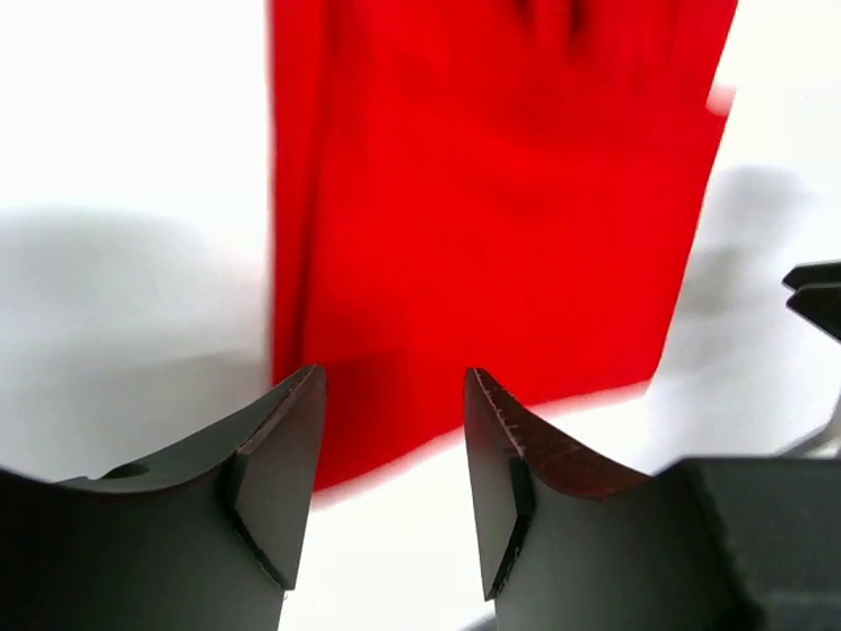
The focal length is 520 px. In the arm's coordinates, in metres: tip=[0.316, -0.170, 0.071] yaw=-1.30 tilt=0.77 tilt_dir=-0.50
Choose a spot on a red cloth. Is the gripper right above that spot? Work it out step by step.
Red cloth: at (494, 163)
Spot straight below the gripper: (312, 320)
Gap right in the picture ~ 0.084 m
Gap up in the picture ~ 0.053 m
Picture right, in the arm's axes = (cos(yaw), sin(yaw)) = (cos(-1.30), sin(-1.30)) = (0.267, -0.964)
Picture up, in the arm's axes = (-sin(yaw), cos(yaw)) = (0.964, 0.267)
Move = gap right * picture right + gap up * picture up = 0.084 * (0.267, -0.964) + 0.053 * (0.964, 0.267) = (0.074, -0.067) m
Target = tip + move = (0.316, -0.170) + (0.074, -0.067) = (0.390, -0.237) m
Length of the move = sqrt(0.074**2 + (-0.067)**2) = 0.100 m
Lined up (within 0.02 m)? 0.100 >= 0.02, so no
